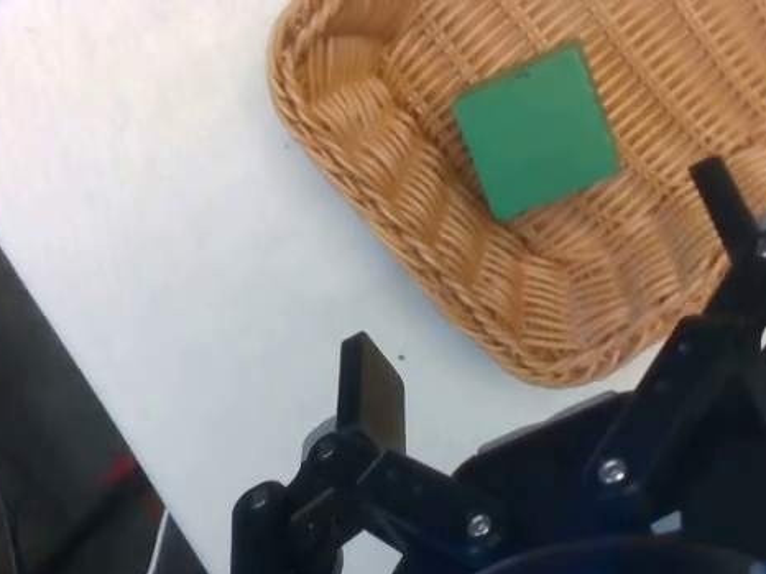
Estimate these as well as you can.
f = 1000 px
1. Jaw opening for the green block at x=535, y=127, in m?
About 0.051 m.
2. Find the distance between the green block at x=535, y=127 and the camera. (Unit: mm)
About 376 mm from the camera.
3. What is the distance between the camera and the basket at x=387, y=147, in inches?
Estimated at 16.6 in.
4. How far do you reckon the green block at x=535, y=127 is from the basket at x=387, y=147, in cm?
I get 7.2 cm.
